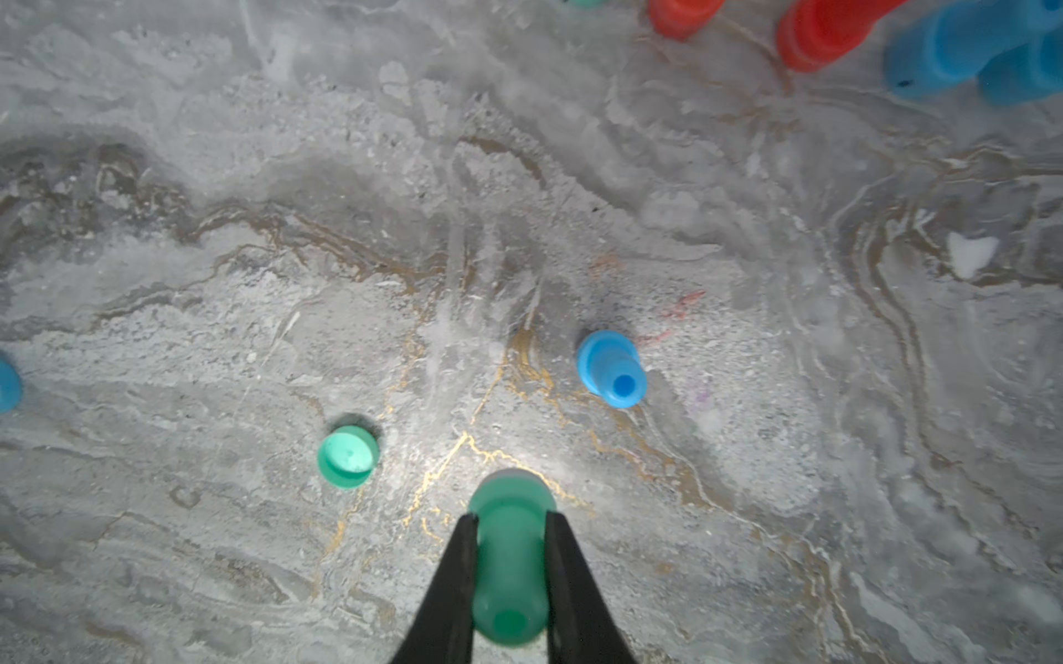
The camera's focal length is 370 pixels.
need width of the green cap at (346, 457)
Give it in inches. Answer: 1 inch
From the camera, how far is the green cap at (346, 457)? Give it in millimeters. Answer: 175 millimeters
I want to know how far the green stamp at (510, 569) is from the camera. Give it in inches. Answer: 3 inches
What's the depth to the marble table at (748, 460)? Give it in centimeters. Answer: 18 centimeters
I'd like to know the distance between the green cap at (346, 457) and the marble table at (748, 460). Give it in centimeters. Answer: 19 centimeters
